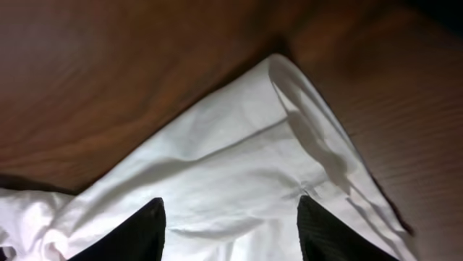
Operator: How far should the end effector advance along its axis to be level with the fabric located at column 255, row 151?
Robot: 6.4 centimeters
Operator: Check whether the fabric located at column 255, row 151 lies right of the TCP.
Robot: yes
